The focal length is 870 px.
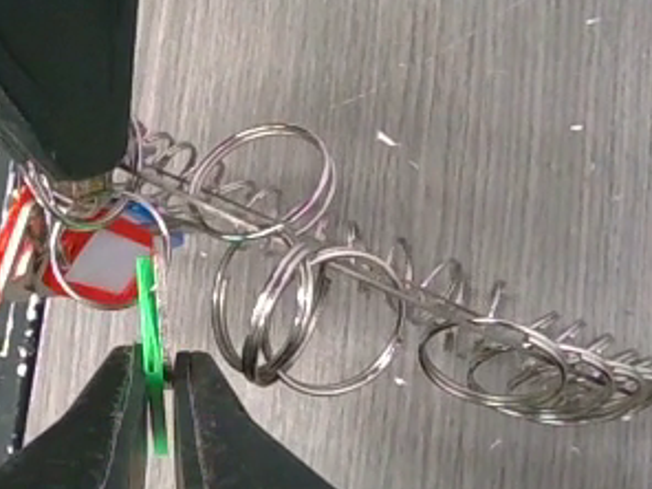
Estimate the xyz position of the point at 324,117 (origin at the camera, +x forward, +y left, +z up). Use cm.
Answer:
(29.8, 0.1, 4.3)

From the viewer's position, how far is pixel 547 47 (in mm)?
290

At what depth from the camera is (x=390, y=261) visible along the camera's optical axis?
0.929 feet

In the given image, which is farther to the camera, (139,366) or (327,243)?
(327,243)

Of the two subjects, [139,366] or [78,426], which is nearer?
[78,426]

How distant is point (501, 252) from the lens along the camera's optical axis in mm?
280

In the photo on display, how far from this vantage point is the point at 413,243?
0.937 ft

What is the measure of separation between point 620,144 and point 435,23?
0.229 feet

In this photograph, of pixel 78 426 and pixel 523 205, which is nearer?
pixel 78 426

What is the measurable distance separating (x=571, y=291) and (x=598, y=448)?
4.6 cm

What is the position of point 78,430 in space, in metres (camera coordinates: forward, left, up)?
(0.101, 0.030, -0.023)

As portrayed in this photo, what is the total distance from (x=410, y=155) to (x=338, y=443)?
0.314 ft

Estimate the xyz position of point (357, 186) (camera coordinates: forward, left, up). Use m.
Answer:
(0.292, -0.010, 0.019)

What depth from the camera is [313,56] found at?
0.30 m

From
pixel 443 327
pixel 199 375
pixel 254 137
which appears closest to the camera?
pixel 199 375

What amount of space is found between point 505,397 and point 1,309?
0.578 ft

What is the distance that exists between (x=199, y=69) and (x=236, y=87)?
0.053 feet

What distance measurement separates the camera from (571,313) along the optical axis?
27.4 cm

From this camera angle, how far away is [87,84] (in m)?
0.12

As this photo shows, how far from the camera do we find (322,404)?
28.1cm

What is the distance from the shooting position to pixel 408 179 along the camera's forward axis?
289mm

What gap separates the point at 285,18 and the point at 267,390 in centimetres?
12.9

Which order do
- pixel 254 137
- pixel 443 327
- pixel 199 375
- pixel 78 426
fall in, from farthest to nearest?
1. pixel 254 137
2. pixel 443 327
3. pixel 199 375
4. pixel 78 426
